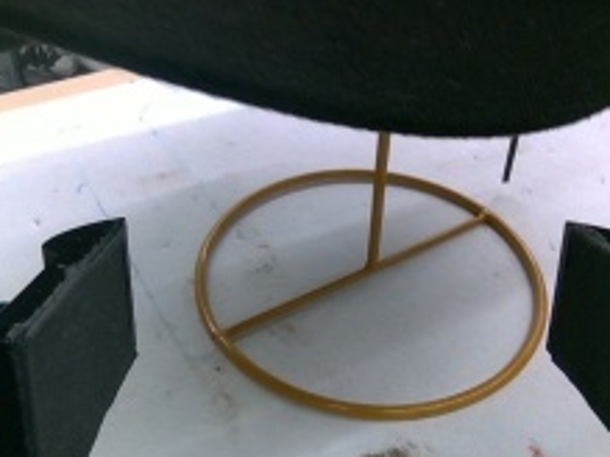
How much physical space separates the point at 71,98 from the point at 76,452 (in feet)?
1.29

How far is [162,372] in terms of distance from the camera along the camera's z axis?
244 millimetres

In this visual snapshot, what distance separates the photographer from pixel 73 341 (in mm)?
78

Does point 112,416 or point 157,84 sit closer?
point 112,416

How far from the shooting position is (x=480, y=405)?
9.20 inches

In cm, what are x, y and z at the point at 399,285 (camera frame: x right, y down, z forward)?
(4.4, 2.7, 28.4)

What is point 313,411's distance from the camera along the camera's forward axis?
0.23m

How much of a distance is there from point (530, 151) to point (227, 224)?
19.4cm

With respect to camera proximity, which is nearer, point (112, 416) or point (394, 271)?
point (112, 416)

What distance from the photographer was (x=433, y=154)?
371mm

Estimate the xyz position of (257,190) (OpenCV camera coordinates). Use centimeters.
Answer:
(-2.6, -2.1, 33.3)

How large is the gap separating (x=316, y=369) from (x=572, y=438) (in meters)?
0.10

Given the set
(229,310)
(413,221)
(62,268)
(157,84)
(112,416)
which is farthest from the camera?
(157,84)

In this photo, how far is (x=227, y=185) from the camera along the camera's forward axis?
1.132ft

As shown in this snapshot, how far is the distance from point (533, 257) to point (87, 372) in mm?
254

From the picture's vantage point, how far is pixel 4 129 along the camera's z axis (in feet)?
1.28

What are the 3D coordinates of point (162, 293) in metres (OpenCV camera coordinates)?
(-0.066, 0.030, 0.278)

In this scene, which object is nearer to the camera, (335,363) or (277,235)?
(335,363)

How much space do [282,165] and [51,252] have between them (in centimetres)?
27.7

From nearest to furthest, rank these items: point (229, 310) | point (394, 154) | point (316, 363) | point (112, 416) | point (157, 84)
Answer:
1. point (112, 416)
2. point (316, 363)
3. point (229, 310)
4. point (394, 154)
5. point (157, 84)

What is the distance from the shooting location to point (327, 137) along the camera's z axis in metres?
0.39

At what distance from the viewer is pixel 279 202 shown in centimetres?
33.3

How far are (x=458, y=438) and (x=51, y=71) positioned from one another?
1950 mm
